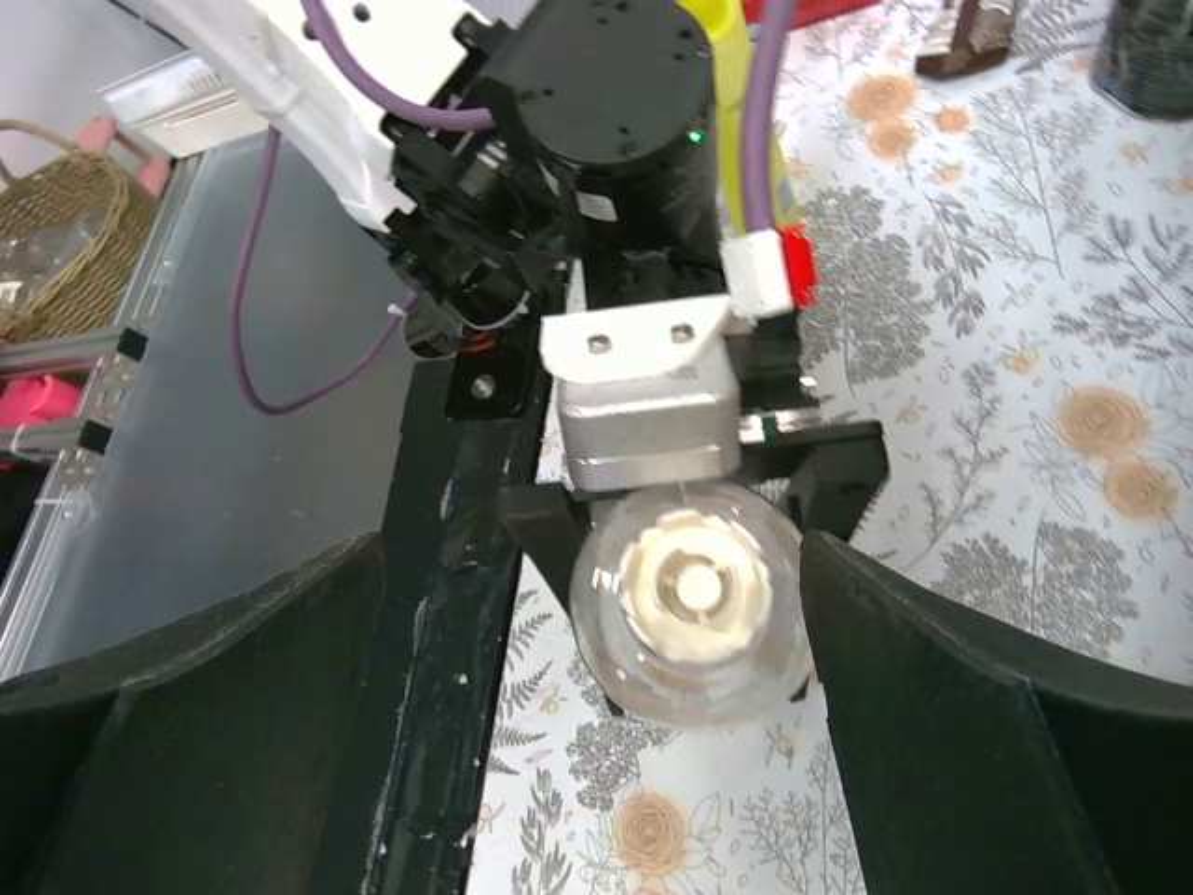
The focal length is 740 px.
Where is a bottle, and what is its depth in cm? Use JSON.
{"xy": [685, 610], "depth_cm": 14.8}
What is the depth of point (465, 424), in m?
0.56
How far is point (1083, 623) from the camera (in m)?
0.35
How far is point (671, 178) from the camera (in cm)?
20.7
